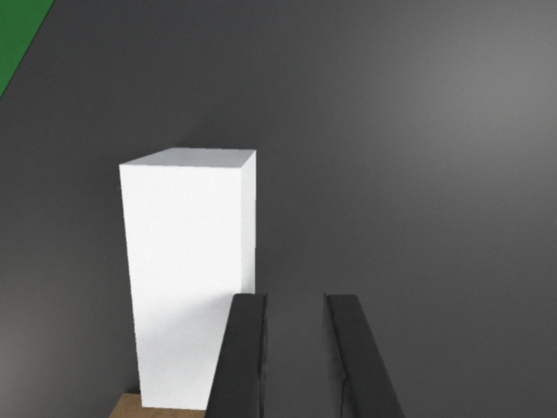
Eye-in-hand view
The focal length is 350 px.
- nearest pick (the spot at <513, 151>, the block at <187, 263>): the block at <187, 263>
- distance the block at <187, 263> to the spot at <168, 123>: 8cm
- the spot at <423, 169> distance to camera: 17cm
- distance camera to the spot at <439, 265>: 18cm
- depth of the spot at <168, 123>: 17cm
